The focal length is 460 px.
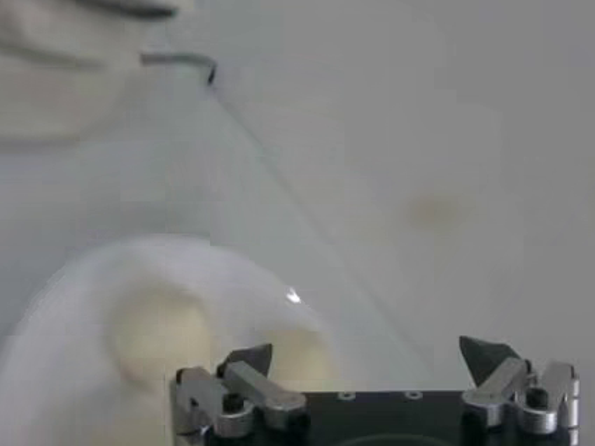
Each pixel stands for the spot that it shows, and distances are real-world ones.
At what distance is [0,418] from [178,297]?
160mm

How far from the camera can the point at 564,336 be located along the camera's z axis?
50.8 centimetres

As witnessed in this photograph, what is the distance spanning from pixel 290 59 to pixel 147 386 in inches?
18.22

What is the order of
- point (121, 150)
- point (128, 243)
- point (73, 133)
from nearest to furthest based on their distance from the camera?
point (128, 243) < point (73, 133) < point (121, 150)

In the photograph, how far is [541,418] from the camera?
13.4 cm

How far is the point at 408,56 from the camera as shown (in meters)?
0.556

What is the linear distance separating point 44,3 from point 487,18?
42.8 centimetres

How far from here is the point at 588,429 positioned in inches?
20.05

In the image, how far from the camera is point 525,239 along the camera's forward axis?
1.689 ft

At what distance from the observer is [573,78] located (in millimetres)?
467

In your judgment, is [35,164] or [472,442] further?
[35,164]

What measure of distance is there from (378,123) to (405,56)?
0.281ft

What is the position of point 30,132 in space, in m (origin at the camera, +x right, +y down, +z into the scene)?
(-0.207, -0.070, 0.385)

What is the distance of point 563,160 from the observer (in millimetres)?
482

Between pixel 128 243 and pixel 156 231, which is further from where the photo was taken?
pixel 156 231

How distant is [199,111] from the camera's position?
2.118 feet

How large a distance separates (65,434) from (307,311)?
0.258m

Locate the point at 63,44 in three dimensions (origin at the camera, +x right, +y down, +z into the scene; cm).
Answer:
(-14.5, -11.1, 30.9)

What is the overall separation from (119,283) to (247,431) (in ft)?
0.825

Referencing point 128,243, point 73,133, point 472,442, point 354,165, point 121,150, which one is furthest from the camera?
point 354,165

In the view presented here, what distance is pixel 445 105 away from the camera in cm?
54.0

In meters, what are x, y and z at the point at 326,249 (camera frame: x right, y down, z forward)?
(0.042, 0.037, 0.629)

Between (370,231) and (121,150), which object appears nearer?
(121,150)
